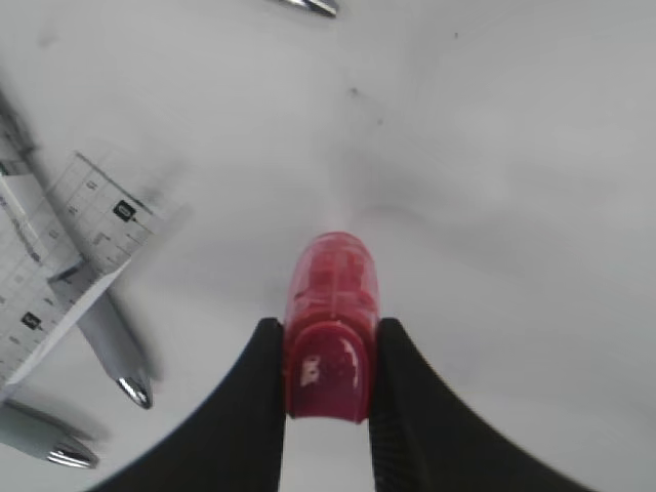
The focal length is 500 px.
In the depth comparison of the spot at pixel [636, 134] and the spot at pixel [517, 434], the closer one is the spot at pixel [636, 134].
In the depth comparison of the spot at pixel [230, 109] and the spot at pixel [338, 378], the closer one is the spot at pixel [338, 378].
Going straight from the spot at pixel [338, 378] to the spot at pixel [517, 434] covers 11 cm.
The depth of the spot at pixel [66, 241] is 15 cm.
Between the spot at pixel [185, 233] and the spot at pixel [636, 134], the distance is 13 cm.
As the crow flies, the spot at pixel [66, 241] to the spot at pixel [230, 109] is 6 cm.
